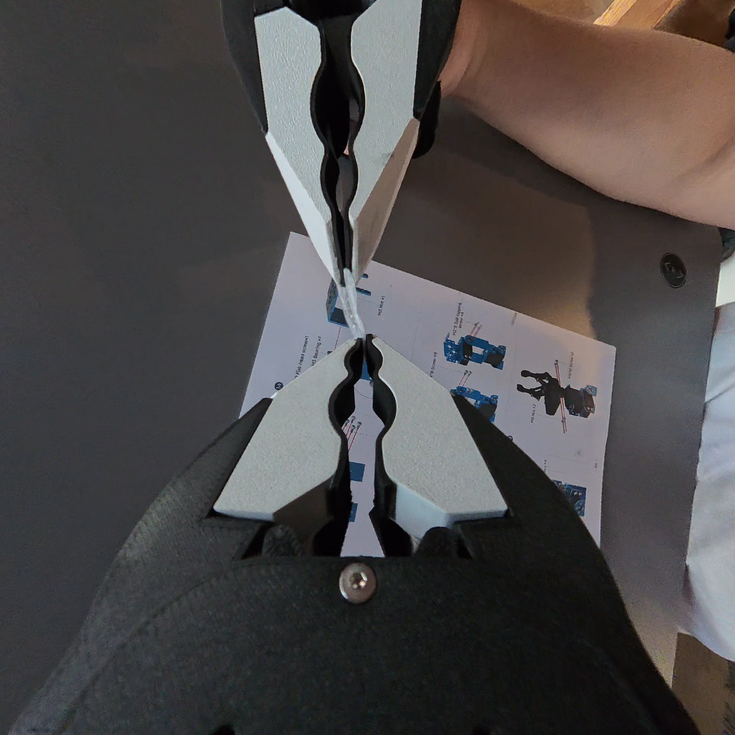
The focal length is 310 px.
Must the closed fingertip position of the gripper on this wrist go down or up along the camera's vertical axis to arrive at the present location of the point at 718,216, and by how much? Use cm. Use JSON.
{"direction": "up", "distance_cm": 11.6}

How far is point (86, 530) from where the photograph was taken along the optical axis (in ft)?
0.52

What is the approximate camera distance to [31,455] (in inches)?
6.11

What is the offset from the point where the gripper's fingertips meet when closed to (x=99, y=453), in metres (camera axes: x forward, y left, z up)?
(0.010, 0.141, -0.060)

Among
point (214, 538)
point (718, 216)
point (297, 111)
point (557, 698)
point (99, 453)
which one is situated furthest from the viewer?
point (718, 216)

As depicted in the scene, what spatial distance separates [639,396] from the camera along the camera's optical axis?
0.28 metres

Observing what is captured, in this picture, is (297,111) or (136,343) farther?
(136,343)

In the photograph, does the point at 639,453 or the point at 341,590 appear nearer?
the point at 341,590

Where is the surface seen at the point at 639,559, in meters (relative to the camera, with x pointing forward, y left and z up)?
(0.259, -0.229, -0.162)

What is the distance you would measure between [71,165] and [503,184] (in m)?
0.29

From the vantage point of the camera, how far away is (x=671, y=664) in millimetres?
259

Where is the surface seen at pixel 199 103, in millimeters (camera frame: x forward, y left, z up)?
(192, 105, 164)

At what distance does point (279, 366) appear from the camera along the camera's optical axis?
7.57 inches

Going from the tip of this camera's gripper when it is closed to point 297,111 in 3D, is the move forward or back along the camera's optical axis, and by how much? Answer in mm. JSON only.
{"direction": "back", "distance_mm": 35}

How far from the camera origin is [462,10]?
181mm

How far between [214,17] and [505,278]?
26.4cm

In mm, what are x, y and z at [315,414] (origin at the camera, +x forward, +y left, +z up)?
(90, 15, -14)

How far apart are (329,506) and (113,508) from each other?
0.525 feet

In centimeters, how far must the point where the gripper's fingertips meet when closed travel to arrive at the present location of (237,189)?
13.4

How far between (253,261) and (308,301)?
0.04 m

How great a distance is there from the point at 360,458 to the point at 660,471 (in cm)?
27.8

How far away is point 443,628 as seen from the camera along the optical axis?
0.148 feet

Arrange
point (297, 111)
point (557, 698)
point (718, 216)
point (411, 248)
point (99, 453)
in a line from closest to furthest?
point (557, 698) → point (297, 111) → point (99, 453) → point (411, 248) → point (718, 216)

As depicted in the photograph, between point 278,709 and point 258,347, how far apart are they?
17.1 cm

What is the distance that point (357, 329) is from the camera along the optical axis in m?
0.14

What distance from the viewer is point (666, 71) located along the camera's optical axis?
20.8 centimetres

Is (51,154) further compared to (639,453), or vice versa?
(639,453)
